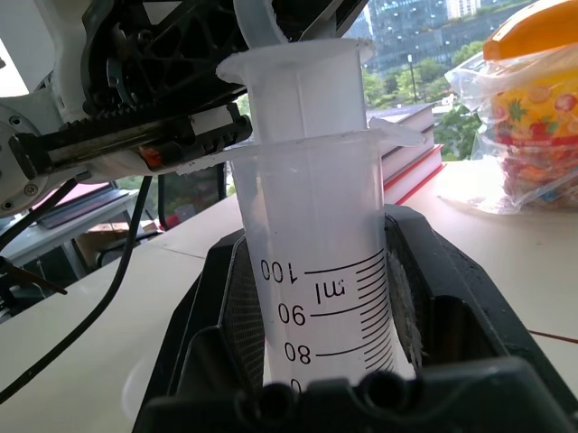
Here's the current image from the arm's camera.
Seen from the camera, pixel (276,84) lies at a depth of 7.4 centimetres.
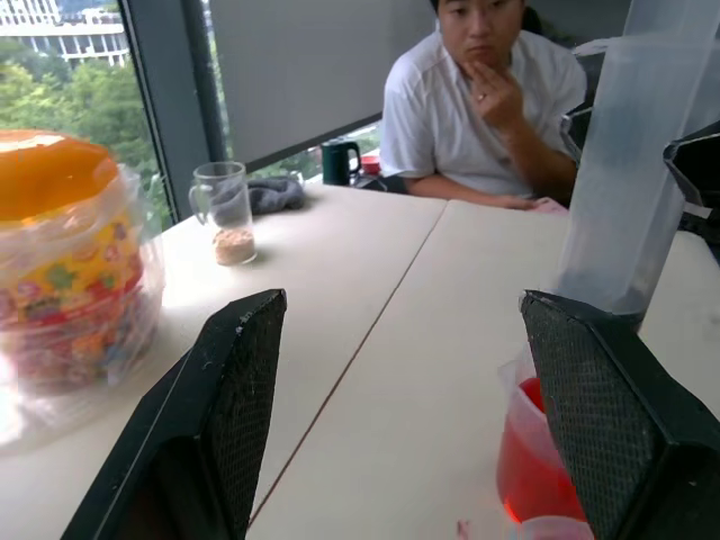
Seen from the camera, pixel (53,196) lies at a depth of 33.8 centimetres.
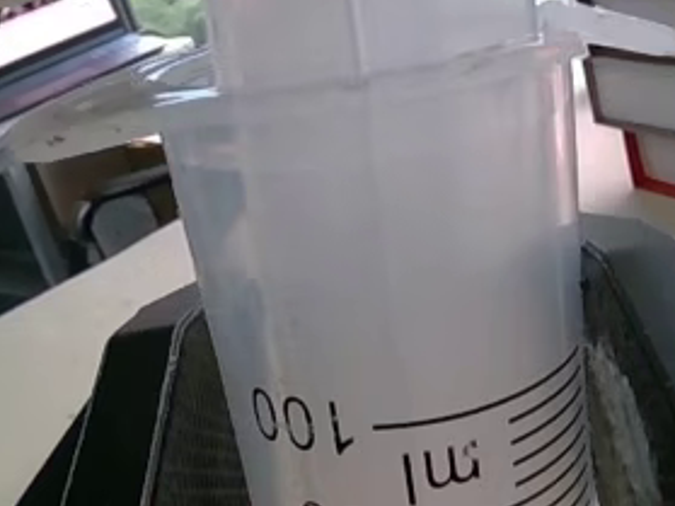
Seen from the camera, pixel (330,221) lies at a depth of 7.4 centimetres.
